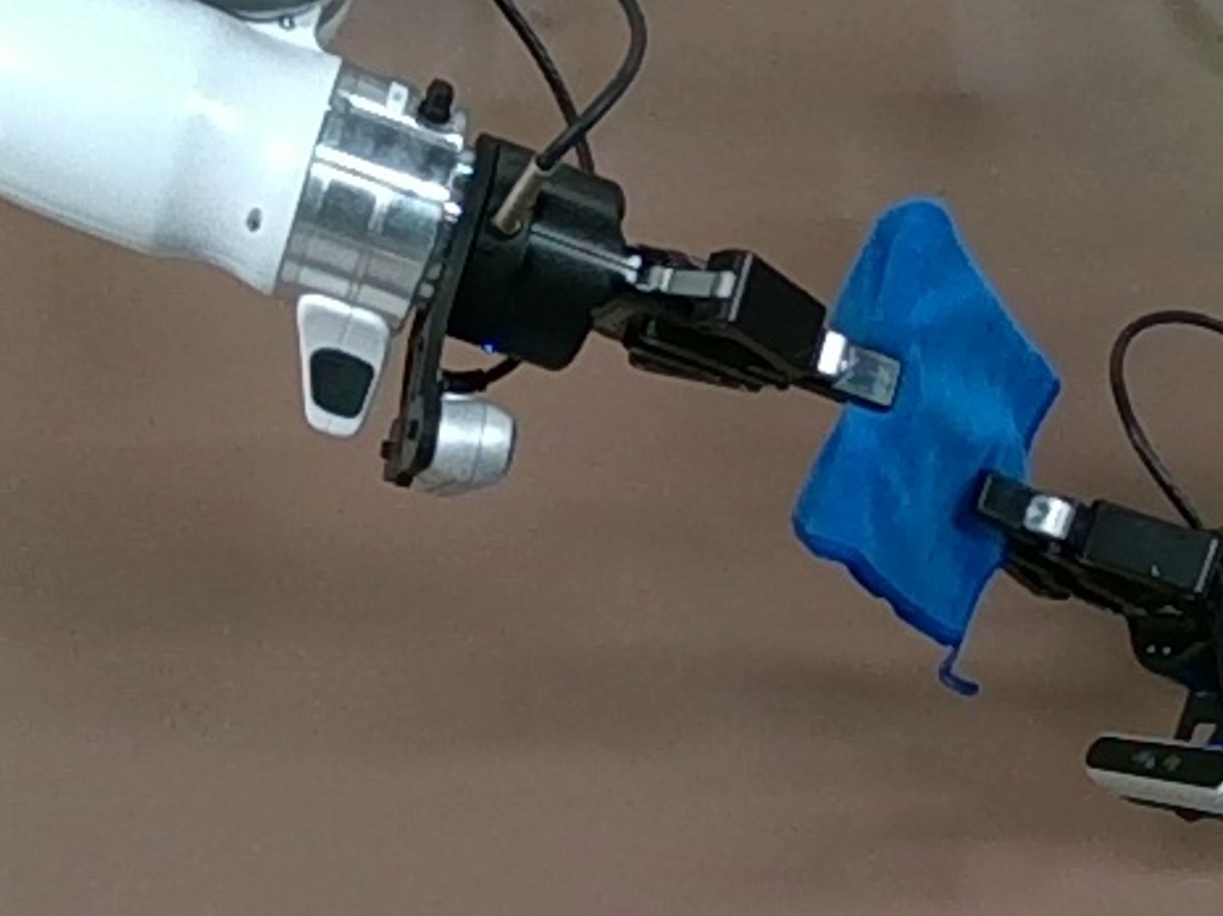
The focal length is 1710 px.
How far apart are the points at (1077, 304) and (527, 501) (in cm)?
42.0
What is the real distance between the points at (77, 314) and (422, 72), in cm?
32.1
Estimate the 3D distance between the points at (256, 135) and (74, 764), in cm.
67.2
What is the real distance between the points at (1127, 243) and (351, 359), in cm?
77.7
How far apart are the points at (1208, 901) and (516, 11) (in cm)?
84.0
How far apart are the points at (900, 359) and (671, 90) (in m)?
0.695
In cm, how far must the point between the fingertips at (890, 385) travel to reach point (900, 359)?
1.2
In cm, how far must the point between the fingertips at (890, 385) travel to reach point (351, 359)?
21.3
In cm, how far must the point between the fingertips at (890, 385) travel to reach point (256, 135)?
26.1
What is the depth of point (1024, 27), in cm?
132.5
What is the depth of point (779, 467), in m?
1.195
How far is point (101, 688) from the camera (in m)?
1.150
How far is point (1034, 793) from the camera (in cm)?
110.8
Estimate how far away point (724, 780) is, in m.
1.117
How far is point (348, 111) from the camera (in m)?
0.582
